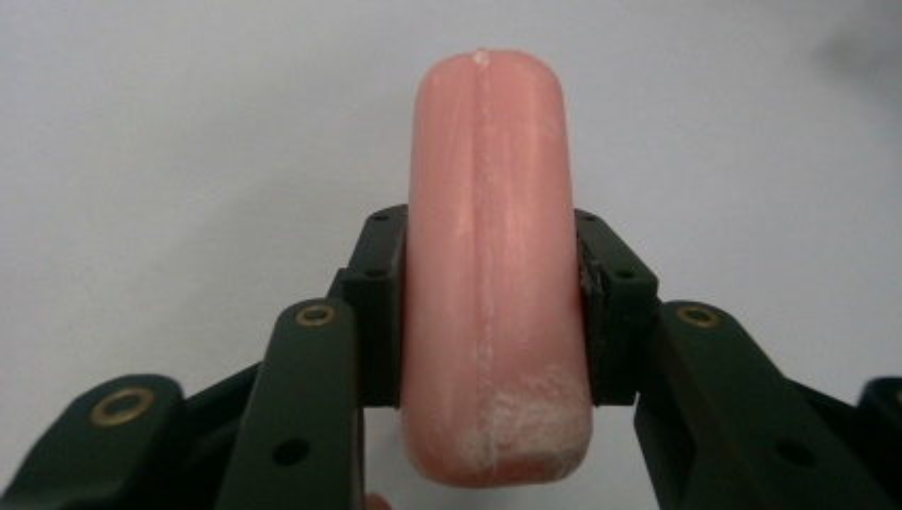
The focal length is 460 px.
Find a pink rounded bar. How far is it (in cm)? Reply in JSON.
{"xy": [496, 402], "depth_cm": 7.4}
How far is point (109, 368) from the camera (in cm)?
12.9
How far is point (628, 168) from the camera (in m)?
0.170
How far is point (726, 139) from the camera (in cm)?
18.0
